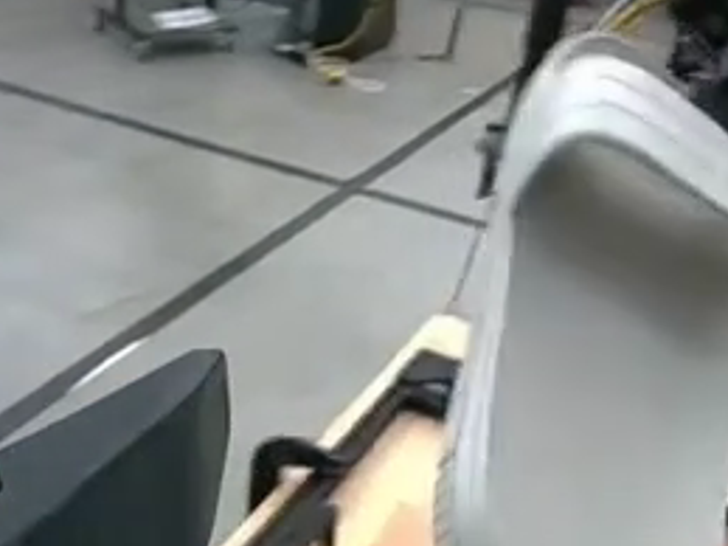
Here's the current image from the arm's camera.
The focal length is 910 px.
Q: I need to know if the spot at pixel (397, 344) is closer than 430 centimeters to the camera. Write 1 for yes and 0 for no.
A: 1
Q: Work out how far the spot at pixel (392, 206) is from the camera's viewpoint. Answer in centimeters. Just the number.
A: 321.7
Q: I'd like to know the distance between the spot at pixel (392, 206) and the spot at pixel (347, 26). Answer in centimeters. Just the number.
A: 164.1
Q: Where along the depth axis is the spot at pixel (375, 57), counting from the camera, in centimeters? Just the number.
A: 472.1
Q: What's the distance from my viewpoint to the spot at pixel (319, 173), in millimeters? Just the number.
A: 3411
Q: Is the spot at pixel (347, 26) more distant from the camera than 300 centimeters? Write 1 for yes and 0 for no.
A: 1
